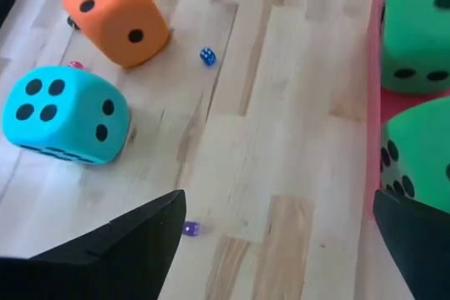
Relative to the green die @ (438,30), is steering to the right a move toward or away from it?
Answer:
toward
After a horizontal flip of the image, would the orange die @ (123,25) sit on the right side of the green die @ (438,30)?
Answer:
yes
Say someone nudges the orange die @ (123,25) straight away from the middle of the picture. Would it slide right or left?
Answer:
left
